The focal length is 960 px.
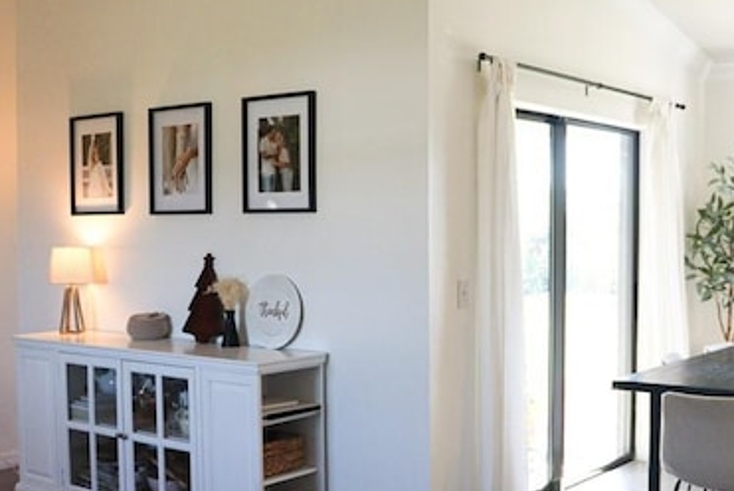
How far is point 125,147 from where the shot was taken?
5311 mm

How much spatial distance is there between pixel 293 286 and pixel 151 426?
3.09 feet

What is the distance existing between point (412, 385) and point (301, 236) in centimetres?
90

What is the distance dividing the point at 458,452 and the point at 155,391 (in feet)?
4.71

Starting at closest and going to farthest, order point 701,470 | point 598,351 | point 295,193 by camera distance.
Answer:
point 701,470, point 295,193, point 598,351

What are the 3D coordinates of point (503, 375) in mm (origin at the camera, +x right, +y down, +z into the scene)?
(623, 591, 4321)

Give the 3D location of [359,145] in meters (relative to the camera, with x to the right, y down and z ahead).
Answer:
(-0.03, -0.44, 4.26)

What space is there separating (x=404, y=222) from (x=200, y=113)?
137 centimetres

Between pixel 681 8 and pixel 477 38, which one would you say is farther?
pixel 681 8

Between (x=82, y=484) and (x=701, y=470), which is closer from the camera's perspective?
(x=701, y=470)

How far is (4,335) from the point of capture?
596 cm

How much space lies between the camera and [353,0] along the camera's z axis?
4.27 meters

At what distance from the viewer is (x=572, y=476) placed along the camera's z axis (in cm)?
533

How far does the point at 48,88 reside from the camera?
576cm

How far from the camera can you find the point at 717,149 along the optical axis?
22.8 ft

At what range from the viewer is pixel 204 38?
16.0ft

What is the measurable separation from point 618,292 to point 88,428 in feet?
10.5

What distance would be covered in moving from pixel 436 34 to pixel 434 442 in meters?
1.73

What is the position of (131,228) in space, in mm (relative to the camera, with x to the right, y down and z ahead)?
(-1257, -87, 5309)

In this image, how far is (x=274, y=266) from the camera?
15.1ft

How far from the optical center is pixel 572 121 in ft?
17.3

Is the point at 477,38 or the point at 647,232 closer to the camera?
the point at 477,38

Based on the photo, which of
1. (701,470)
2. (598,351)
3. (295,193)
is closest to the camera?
(701,470)
